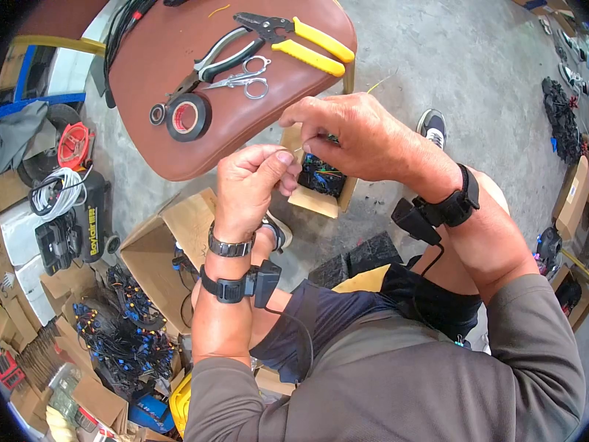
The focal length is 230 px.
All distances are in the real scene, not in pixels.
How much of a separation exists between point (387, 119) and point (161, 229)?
908 millimetres

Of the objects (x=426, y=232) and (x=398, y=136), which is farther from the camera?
(x=426, y=232)

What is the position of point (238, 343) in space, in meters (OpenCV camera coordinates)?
(-0.085, 0.180, 0.294)

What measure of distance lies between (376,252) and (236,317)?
51.5cm

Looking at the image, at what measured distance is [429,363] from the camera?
6.82 inches

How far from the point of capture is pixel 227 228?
24.5 cm

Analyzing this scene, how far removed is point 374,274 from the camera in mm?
522

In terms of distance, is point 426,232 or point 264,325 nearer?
point 426,232

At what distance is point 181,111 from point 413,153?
29.7 centimetres

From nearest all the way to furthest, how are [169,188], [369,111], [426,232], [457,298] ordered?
1. [369,111]
2. [426,232]
3. [457,298]
4. [169,188]

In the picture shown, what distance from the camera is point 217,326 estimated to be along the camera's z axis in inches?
11.04

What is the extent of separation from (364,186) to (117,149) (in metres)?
1.106

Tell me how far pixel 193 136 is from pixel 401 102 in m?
0.635

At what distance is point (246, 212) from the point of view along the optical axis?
242 millimetres

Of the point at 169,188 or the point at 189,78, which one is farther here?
the point at 169,188

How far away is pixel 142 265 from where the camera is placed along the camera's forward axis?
71.0cm

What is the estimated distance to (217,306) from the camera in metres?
0.280

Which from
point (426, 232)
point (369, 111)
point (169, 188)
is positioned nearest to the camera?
point (369, 111)

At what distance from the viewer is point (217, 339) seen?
0.280m

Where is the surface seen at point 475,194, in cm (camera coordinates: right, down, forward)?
(18.6, -2.8, 17.7)

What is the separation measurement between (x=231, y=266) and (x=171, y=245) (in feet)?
2.283

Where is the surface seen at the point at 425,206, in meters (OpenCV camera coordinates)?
(0.146, -0.016, 0.221)

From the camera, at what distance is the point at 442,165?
183mm
